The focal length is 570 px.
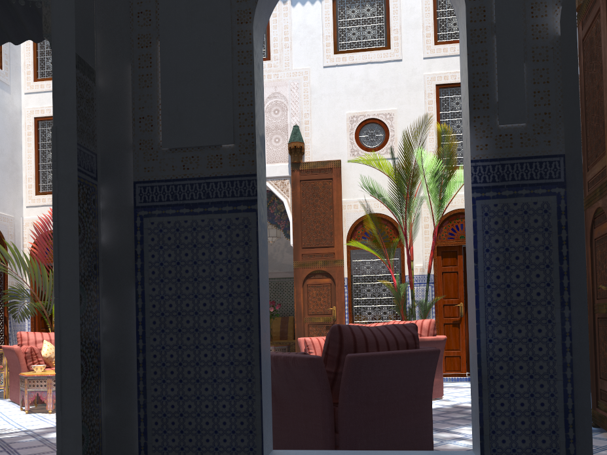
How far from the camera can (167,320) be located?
1.95 m

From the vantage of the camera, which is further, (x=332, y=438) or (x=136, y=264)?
(x=332, y=438)

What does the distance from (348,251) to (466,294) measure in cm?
142

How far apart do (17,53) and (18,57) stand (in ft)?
0.15

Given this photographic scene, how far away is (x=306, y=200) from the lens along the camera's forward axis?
262 inches

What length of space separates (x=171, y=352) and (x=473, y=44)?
1.42 meters

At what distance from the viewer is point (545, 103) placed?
1.90 metres

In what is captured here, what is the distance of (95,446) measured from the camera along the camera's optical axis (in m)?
1.86

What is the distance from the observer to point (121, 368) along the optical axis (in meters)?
1.96

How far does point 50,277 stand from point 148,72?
4.35 m

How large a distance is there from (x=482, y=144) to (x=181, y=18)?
1116mm

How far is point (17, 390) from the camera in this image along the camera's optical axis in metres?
5.09

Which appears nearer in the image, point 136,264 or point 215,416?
point 215,416

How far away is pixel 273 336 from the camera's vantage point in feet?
28.0

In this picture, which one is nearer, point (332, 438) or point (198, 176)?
point (198, 176)

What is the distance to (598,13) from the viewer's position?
3294mm

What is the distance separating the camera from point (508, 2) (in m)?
1.96

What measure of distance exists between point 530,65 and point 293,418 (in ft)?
5.67

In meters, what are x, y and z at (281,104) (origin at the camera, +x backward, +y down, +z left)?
(-6.94, -1.41, 0.25)

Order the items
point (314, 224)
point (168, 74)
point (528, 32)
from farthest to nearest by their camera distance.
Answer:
point (314, 224) → point (168, 74) → point (528, 32)

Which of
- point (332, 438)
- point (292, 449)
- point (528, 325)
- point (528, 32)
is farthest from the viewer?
point (292, 449)

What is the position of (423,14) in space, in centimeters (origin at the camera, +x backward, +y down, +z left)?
(-687, -237, -135)

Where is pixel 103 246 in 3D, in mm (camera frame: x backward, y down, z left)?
(-2039, 68, 710)
